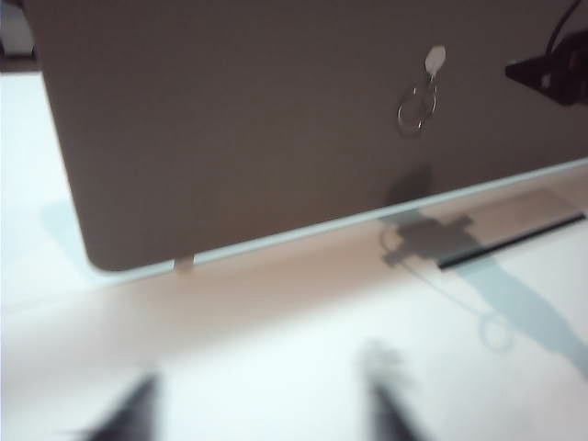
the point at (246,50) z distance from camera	37 cm
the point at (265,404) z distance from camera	39 cm
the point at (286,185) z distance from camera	49 cm
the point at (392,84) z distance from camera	48 cm
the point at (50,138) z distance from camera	72 cm
